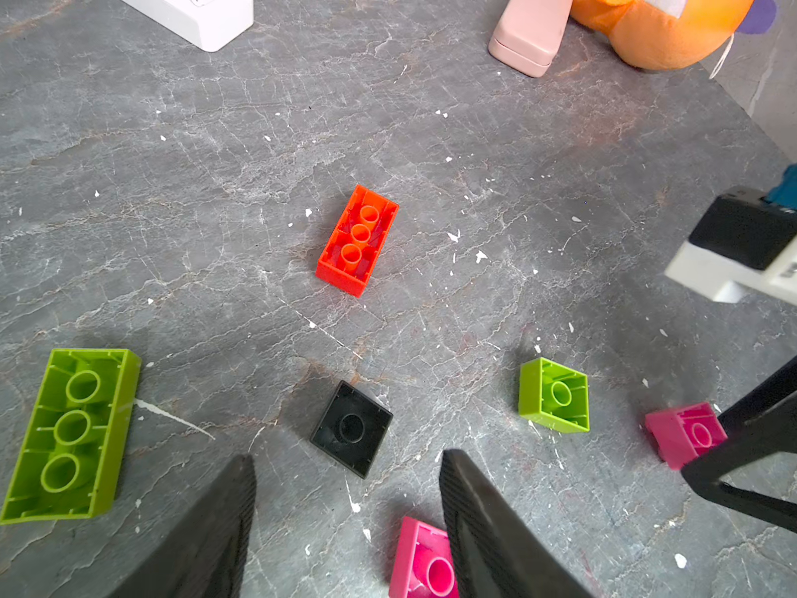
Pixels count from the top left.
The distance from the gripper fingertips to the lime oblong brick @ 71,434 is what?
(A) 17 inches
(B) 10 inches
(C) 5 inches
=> C
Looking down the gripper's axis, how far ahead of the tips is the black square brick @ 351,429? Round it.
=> 2 inches
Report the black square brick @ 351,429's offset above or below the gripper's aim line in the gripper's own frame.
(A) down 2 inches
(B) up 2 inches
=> A
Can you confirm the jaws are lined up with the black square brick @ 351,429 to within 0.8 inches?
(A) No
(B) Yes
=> A
